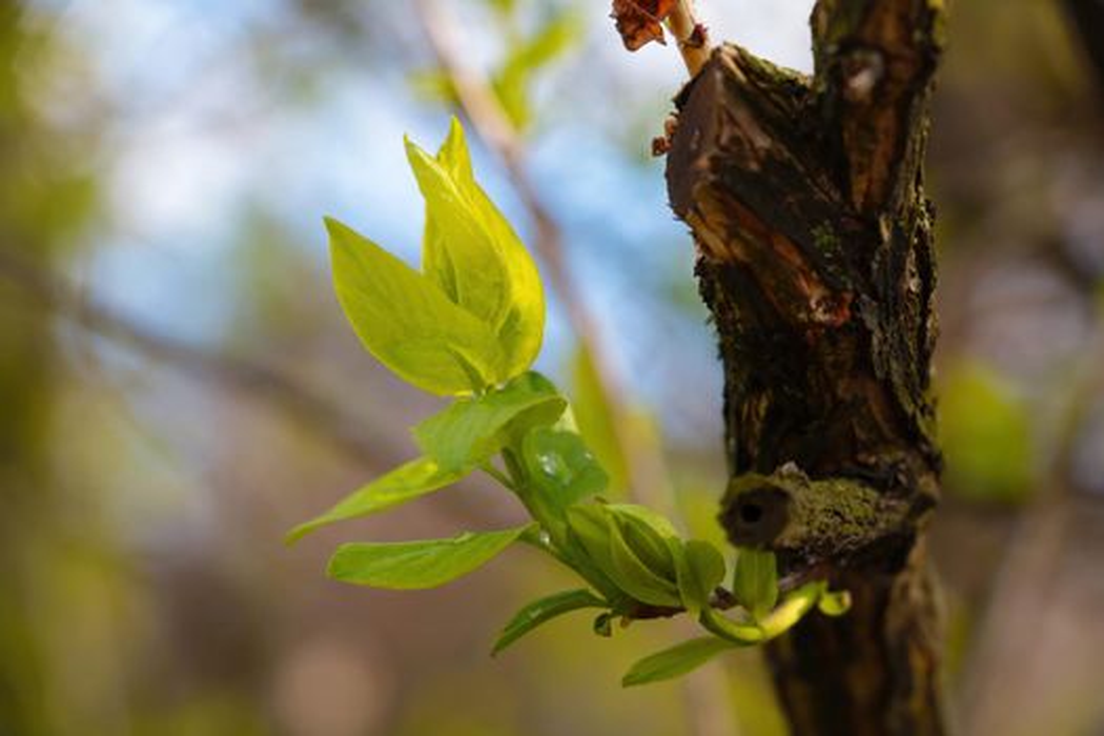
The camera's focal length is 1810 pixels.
More than 3 centimeters wide: is that true of the knot on trunk? (yes/no)
no

What's the camera depth reading for the sunlit leaf at column 478, row 255 in cm? No need to be exact.
Depth: 25 centimeters.

How far does the camera sit from the knot on trunk in cm? No need to be exact.
About 24 centimeters from the camera.

Before I go further, how long is the sunlit leaf at column 478, row 255 in cm? No need to be exact.
Looks like 4 centimeters.

wondering how long the knot on trunk is
(in cm) No need to be exact.
Approximately 3 centimeters.

